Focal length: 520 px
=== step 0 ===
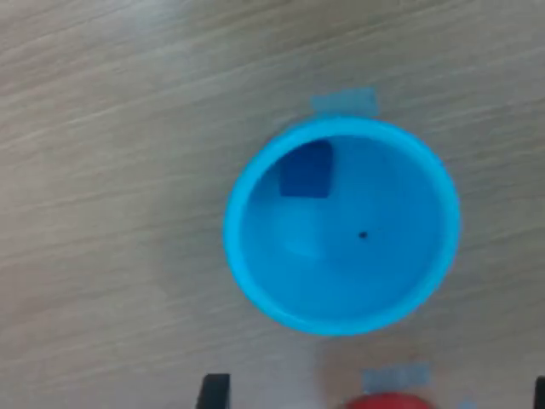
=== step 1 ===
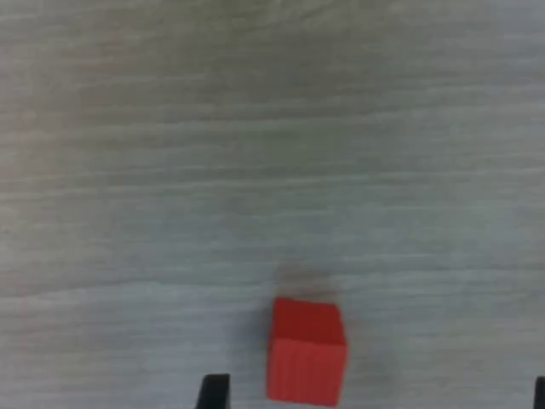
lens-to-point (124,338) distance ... 8.0 inches.
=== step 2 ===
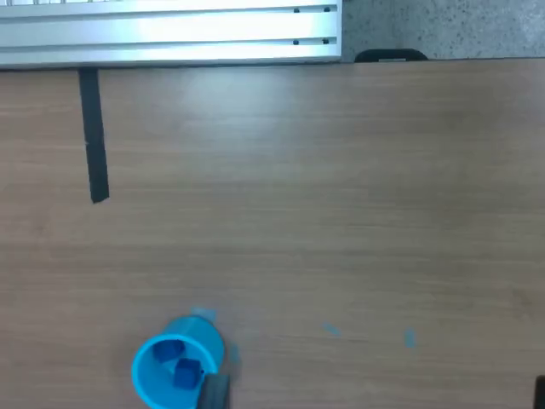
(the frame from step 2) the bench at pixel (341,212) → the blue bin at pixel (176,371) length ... 10.9 inches.
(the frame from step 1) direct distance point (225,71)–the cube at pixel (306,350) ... 3.8 inches.
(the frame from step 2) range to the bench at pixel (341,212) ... 23.8 inches.
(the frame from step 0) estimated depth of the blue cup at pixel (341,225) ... 11.6 inches.
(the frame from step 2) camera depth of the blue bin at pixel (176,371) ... 25.0 inches.
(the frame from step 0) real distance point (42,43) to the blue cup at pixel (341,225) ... 7.3 inches.
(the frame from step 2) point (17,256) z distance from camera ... 26.1 inches.
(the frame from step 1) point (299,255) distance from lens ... 7.5 inches.
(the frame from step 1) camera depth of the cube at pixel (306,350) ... 6.8 inches.
